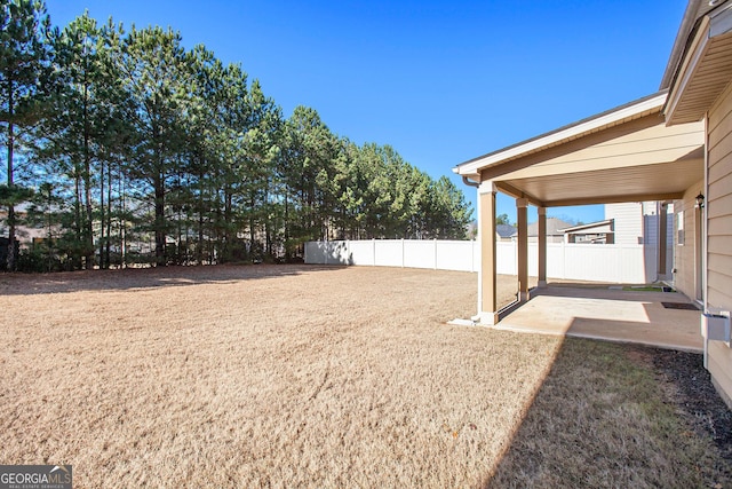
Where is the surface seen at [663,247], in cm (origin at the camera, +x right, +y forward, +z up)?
(928, 1068, -11)

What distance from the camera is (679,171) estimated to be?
512 centimetres

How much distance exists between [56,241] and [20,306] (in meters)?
7.55

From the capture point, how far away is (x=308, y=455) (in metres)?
2.08

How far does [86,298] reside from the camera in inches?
295

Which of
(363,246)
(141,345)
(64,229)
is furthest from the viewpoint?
(363,246)

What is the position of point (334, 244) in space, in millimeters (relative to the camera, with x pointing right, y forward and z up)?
(-1824, 19891, 0)

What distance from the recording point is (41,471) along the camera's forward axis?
6.35 ft

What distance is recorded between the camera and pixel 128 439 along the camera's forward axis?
2.23 m

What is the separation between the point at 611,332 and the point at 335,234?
68.9 feet

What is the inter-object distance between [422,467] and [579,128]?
14.2ft

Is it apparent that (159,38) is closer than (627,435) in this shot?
No

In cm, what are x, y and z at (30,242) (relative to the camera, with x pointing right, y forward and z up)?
(-1225, 1252, 8)

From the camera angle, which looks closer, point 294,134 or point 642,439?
point 642,439

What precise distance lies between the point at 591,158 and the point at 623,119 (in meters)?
0.54

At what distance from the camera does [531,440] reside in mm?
2215

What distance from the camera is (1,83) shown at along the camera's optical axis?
10844mm

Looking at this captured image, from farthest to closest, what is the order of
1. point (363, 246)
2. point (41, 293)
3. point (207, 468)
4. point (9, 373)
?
point (363, 246)
point (41, 293)
point (9, 373)
point (207, 468)

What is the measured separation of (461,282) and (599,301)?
14.3ft

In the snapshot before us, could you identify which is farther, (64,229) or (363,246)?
(363,246)

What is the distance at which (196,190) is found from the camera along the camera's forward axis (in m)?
15.6

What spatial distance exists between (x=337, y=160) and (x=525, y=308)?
16908 millimetres

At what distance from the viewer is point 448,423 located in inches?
96.3
